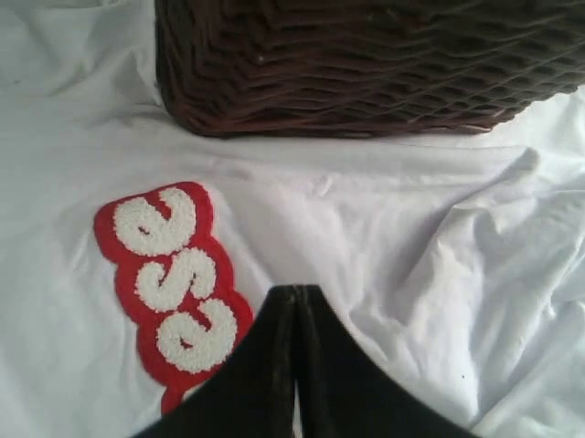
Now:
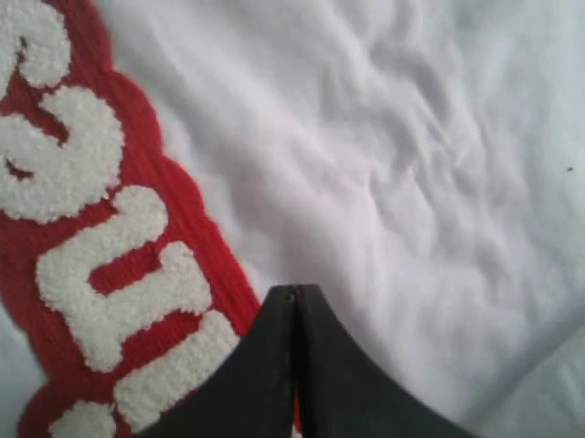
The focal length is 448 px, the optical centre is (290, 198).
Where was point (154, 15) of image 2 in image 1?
[255, 263]
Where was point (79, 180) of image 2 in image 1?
[211, 349]
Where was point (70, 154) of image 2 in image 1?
[209, 335]
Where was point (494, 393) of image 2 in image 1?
out of view
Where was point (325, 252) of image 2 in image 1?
hidden
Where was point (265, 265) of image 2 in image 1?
hidden
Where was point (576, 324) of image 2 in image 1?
out of view
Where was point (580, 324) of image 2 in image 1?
out of view
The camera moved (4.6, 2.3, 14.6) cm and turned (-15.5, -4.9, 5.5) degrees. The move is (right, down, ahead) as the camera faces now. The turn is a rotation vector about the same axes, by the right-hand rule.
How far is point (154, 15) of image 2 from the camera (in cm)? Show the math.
In image 1: (255, 263)
Lens distortion: small
Corrected for the turn = (255, 263) rotated by (15.5, 4.9, -5.5) degrees = (294, 142)
Shift in x = 294 - 154 = 140 px
Pixels from centre = 294 - 290 = 4 px
Depth = (focal length · move right - pixels from centre · move ahead) / shift = (448 · 4.6 - 4 · 14.6) / 140 = (2060.8 - 58.4) / 140 = 2002.4 / 140 = 14.3 cm
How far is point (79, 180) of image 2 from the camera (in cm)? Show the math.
In image 1: (211, 349)
Lens distortion: small
Corrected for the turn = (211, 349) rotated by (15.5, 4.9, -5.5) degrees = (262, 226)
Shift in x = 262 - 79 = 183 px
Pixels from centre = 262 - 290 = -28 px
Depth = (focal length · move right - pixels from centre · move ahead) / shift = (448 · 4.6 - (-28) · 14.6) / 183 = (2060.8 - (-408.8)) / 183 = 2469.6 / 183 = 13.5 cm
